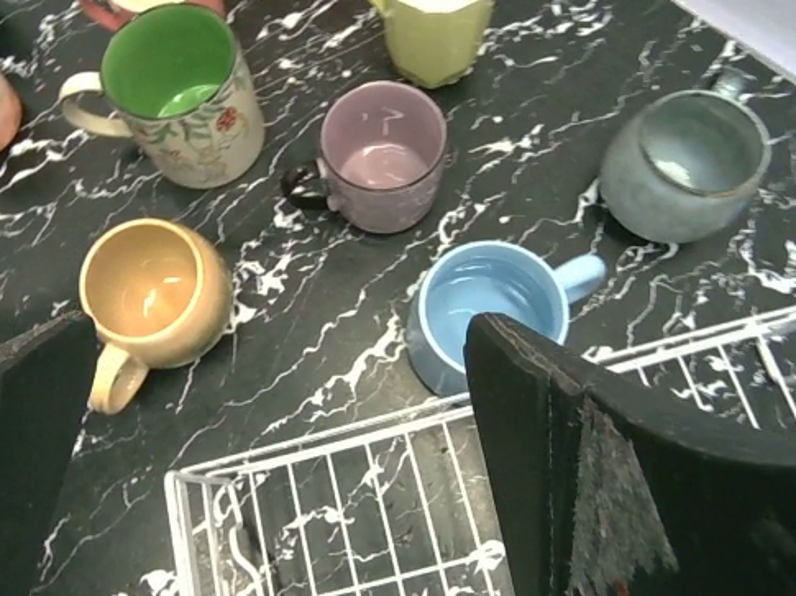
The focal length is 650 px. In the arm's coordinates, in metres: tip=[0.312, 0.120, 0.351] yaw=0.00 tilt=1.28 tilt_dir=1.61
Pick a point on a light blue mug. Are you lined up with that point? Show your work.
Light blue mug: at (484, 276)
Going straight down, the gripper lands at: (353, 456)
Gap right in the image ≈ 0.099 m
Gap up in the image ≈ 0.119 m
Image right, in the arm's axes = (cos(yaw), sin(yaw)) = (cos(0.00), sin(0.00)) = (1.000, 0.000)
Image up, in the arm's axes = (-sin(yaw), cos(yaw)) = (0.000, 1.000)
Move = gap right × image right + gap up × image up = 0.099 × (1.000, 0.000) + 0.119 × (0.000, 1.000) = (0.099, 0.119) m
New position = tip + move = (0.312, 0.120) + (0.099, 0.119) = (0.411, 0.239) m
Distance to move = √(0.099² + 0.119²) = 0.155 m
Lined up (within 0.02 m)? 0.155 ≥ 0.02, so no
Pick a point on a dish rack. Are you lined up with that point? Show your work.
Dish rack: at (353, 531)
Going straight down, the gripper lands at: (353, 456)
Gap right in the image ≈ -0.001 m
Gap up in the image ≈ -0.049 m
Image right, in the arm's axes = (cos(yaw), sin(yaw)) = (cos(0.00), sin(0.00)) = (1.000, 0.000)
Image up, in the arm's axes = (-sin(yaw), cos(yaw)) = (0.000, 1.000)
Move = gap right × image right + gap up × image up = -0.001 × (1.000, 0.000) + (-0.049) × (0.000, 1.000) = (-0.001, -0.049) m
New position = tip + move = (0.312, 0.120) + (-0.001, -0.049) = (0.311, 0.071) m
Distance to move = √((-0.001)² + (-0.049)²) = 0.049 m
Lined up (within 0.02 m)? 0.049 ≥ 0.02, so no
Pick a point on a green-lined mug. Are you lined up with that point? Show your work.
Green-lined mug: at (174, 79)
Going straight down, the gripper lands at: (353, 456)
Gap right in the image ≈ -0.137 m
Gap up in the image ≈ 0.297 m
Image right, in the arm's axes = (cos(yaw), sin(yaw)) = (cos(0.00), sin(0.00)) = (1.000, 0.000)
Image up, in the arm's axes = (-sin(yaw), cos(yaw)) = (0.000, 1.000)
Move = gap right × image right + gap up × image up = -0.137 × (1.000, 0.000) + 0.297 × (0.000, 1.000) = (-0.137, 0.297) m
New position = tip + move = (0.312, 0.120) + (-0.137, 0.297) = (0.175, 0.417) m
Distance to move = √((-0.137)² + 0.297²) = 0.327 m
Lined up (within 0.02 m)? 0.327 ≥ 0.02, so no
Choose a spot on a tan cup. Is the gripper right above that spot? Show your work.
Tan cup: at (156, 281)
Going straight down, the gripper lands at: (353, 456)
Gap right in the image ≈ -0.144 m
Gap up in the image ≈ 0.127 m
Image right, in the arm's axes = (cos(yaw), sin(yaw)) = (cos(0.00), sin(0.00)) = (1.000, 0.000)
Image up, in the arm's axes = (-sin(yaw), cos(yaw)) = (0.000, 1.000)
Move = gap right × image right + gap up × image up = -0.144 × (1.000, 0.000) + 0.127 × (0.000, 1.000) = (-0.144, 0.127) m
New position = tip + move = (0.312, 0.120) + (-0.144, 0.127) = (0.168, 0.247) m
Distance to move = √((-0.144)² + 0.127²) = 0.192 m
Lined up (within 0.02 m)? 0.192 ≥ 0.02, so no
